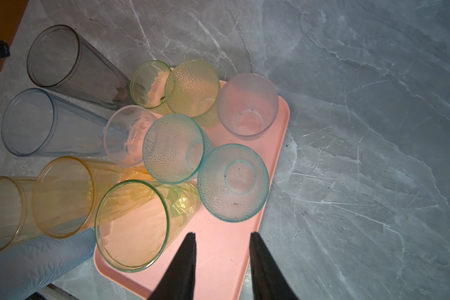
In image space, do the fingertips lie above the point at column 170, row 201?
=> no
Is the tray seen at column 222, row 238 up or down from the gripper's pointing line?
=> down
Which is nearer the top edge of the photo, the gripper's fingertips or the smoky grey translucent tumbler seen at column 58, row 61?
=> the smoky grey translucent tumbler seen at column 58, row 61
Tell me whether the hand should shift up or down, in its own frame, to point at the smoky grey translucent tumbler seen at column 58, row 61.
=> up
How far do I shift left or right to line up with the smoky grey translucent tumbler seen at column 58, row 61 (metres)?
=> left: 0.255 metres
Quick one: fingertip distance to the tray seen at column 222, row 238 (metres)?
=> about 0.216 metres
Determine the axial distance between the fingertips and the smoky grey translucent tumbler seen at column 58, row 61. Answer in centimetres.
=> about 21.6 centimetres
